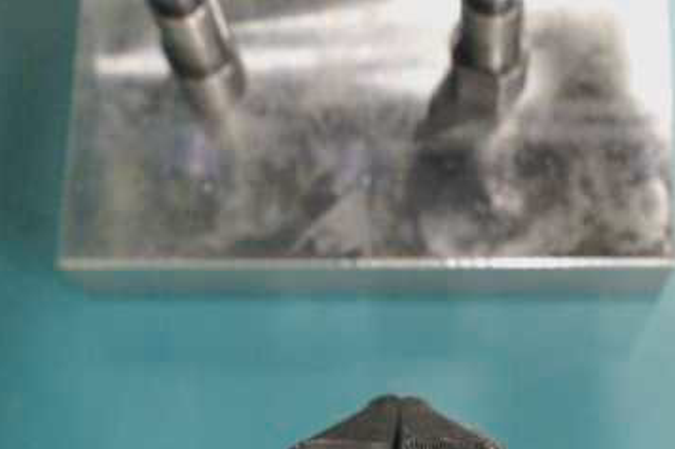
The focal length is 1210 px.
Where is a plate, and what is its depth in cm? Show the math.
Position in the image: (374, 222)
Edges: (71, 114), (670, 114)
Span in pixels = 670 - 71 = 599 px
Physical span ≈ 15.1 cm
Depth = focal length * physical span / span in pixels = 1210 * 15.1 / 599 = 30.5 cm
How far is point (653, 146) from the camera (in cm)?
29.8
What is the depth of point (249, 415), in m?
0.309
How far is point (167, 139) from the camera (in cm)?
30.3
